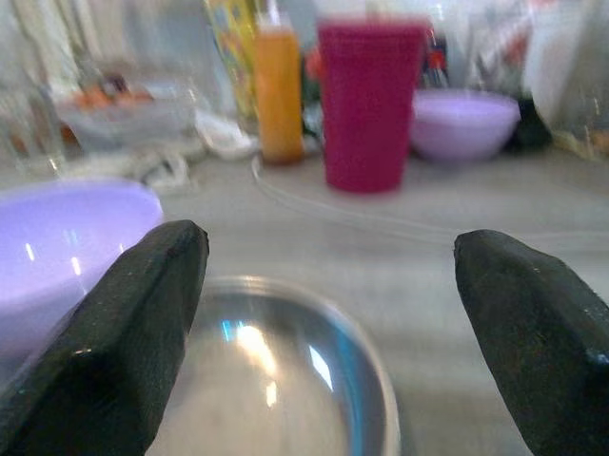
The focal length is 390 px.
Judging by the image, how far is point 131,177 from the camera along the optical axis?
43.0 centimetres

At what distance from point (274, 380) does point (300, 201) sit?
0.22 metres

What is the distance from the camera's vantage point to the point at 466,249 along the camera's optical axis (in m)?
0.09

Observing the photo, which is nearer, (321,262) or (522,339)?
(522,339)

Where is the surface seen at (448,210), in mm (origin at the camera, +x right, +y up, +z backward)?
(137, 10, -364)

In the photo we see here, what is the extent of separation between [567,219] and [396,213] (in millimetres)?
148

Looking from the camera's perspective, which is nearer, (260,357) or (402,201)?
(260,357)

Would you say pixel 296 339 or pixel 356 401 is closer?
pixel 356 401

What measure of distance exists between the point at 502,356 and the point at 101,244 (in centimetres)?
26.7

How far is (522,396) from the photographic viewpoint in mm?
71

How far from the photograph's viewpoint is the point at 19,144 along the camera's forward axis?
0.48 metres

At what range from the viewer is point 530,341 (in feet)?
0.22

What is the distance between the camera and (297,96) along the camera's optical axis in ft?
1.45

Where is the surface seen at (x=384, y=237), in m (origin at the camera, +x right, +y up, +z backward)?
(0.069, -0.014, -0.326)

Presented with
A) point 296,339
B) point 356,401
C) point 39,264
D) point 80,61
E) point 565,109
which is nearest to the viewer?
point 356,401

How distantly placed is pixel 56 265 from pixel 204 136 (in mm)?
329

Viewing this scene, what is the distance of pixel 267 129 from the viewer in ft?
1.49

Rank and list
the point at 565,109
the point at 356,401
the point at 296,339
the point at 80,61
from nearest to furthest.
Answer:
the point at 356,401 → the point at 296,339 → the point at 565,109 → the point at 80,61

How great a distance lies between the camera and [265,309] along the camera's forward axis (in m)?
0.21

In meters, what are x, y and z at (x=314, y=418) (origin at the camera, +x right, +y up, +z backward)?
(0.005, -0.089, -0.173)

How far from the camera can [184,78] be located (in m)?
0.66

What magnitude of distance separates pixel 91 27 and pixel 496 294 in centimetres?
89.2

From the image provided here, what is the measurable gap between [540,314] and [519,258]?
0.01m
